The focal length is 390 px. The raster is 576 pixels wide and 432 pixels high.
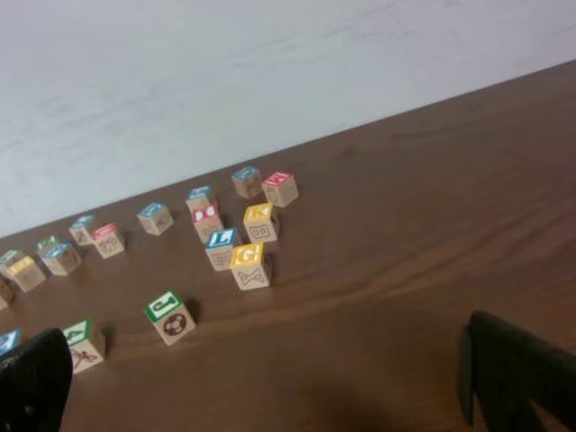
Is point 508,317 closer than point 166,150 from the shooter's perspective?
Yes

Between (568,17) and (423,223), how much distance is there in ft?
1.409

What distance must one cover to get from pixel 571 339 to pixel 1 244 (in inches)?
29.59

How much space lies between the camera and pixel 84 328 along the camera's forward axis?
33.0cm

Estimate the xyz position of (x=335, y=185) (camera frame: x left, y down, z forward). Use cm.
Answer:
(-5.6, -3.7, 47.8)

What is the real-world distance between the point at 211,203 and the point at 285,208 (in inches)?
3.77

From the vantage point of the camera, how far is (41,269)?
1.655 feet

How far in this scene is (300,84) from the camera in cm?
56.8

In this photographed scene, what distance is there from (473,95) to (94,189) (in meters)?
0.604

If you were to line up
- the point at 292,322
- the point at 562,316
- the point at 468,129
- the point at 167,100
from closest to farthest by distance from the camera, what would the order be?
the point at 562,316, the point at 292,322, the point at 468,129, the point at 167,100

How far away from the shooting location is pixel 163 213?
1.626 feet

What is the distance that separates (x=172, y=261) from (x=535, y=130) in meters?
0.440

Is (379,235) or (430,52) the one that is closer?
(379,235)

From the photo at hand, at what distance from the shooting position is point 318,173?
20.28 inches

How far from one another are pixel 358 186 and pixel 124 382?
314mm

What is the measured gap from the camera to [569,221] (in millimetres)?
331

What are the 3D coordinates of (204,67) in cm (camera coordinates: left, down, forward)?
(11.8, -20.9, 54.0)

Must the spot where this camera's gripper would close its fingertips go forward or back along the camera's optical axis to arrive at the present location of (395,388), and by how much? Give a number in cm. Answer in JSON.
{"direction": "forward", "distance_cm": 15.6}

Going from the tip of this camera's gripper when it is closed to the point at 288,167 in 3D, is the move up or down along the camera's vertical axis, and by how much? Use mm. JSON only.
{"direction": "up", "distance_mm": 103}

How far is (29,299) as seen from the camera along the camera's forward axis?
0.450 meters

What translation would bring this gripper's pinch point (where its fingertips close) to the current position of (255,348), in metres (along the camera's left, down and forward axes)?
(0.018, 0.070, 0.210)

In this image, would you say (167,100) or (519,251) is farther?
(167,100)

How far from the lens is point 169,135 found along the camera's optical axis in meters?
0.584

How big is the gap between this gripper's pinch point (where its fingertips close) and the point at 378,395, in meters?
0.186

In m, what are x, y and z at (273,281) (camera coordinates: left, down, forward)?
(0.015, 0.061, 0.364)

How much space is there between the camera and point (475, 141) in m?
0.478

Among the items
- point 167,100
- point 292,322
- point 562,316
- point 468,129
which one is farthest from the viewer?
point 167,100
